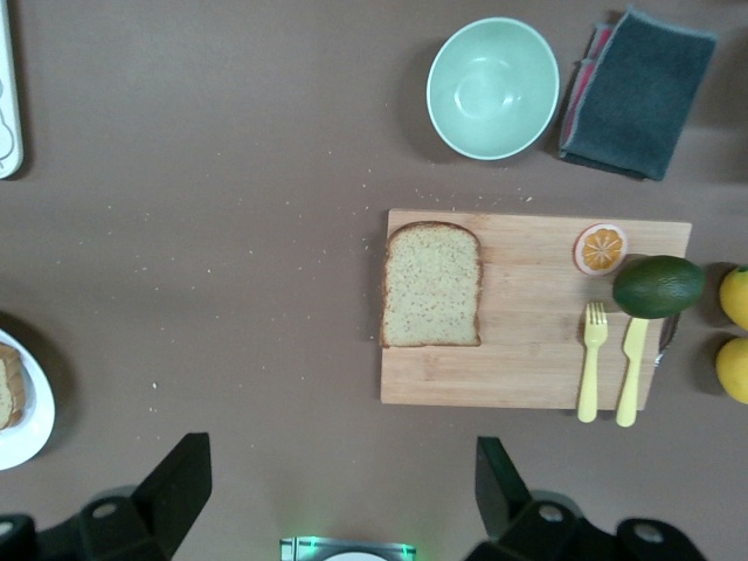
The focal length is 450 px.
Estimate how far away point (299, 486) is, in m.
0.615
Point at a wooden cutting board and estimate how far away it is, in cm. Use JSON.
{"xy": [526, 365], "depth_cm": 53.9}
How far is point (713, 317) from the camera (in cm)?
53.0
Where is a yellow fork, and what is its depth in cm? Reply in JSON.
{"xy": [596, 321], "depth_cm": 50.9}
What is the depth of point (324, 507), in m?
0.625
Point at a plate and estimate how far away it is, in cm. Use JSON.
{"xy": [25, 438], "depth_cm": 56.1}
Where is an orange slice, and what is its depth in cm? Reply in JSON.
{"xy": [601, 248], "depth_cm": 48.8}
